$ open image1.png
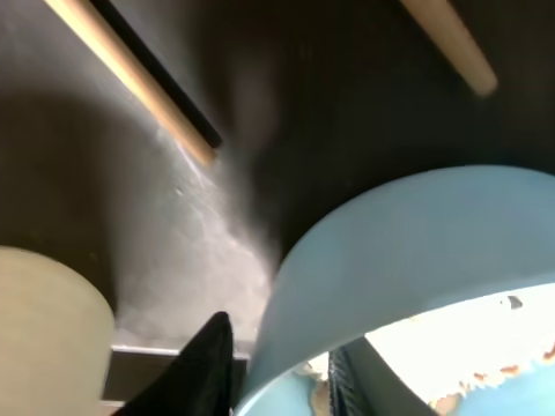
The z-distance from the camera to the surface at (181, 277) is 11.5 centimetres.
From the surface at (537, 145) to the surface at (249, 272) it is 8.2 centimetres.
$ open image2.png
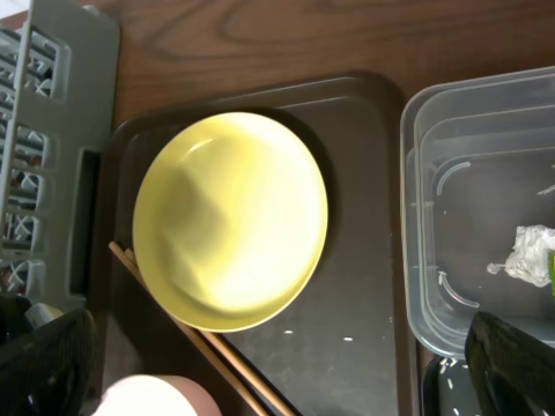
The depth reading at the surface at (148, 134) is 38.8 centimetres.
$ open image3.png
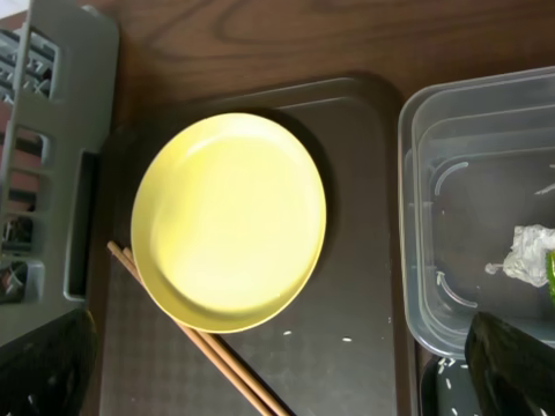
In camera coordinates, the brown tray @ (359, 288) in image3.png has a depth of 28.3 centimetres.
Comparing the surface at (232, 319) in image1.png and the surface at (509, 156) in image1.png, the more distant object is the surface at (232, 319) in image1.png.
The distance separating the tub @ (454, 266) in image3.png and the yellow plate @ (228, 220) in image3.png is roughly 18.3 centimetres.
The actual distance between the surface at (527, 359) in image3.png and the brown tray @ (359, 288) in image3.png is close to 21.3 centimetres.
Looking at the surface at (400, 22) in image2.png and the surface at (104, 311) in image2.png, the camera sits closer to the surface at (400, 22) in image2.png.
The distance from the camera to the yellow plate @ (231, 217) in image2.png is 33.4 centimetres.
